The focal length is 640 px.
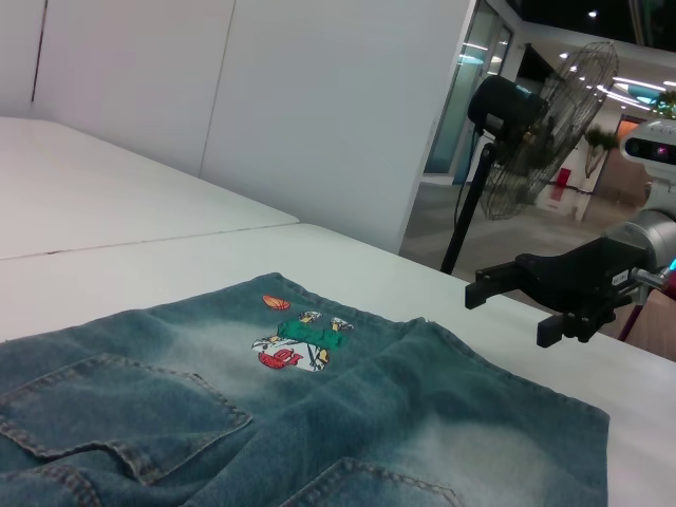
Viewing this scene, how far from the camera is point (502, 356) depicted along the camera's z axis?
0.64 meters

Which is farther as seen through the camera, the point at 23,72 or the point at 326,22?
the point at 23,72

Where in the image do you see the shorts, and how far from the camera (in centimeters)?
[318, 424], 38.8 centimeters

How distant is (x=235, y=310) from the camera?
0.57m

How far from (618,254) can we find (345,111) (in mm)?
583

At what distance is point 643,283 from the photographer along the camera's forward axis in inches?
21.58

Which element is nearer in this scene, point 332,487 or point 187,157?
point 332,487

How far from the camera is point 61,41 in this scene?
3.995ft

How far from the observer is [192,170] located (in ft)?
3.78

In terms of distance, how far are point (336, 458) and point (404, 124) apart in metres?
0.71

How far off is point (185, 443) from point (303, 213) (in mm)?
752

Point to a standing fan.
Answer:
[539, 117]

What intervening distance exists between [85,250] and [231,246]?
0.19 metres

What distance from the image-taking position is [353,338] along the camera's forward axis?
0.58m

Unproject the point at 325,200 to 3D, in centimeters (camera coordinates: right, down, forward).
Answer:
(-0.9, -9.3, 106.6)

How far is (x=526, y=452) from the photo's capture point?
1.509 ft

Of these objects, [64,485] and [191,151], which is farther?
[191,151]

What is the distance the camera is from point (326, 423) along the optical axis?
0.39m

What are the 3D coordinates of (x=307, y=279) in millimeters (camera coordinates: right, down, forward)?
(-26, 26, 725)
